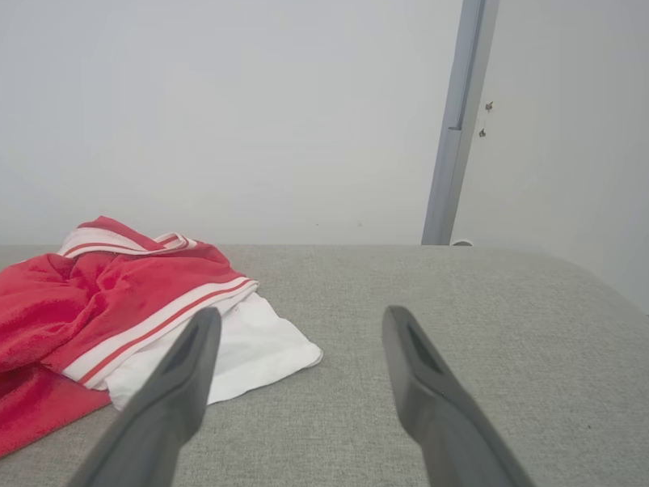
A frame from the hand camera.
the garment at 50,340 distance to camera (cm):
22.2
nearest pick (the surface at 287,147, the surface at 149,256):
surface at 149,256
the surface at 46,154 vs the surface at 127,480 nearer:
surface at 127,480
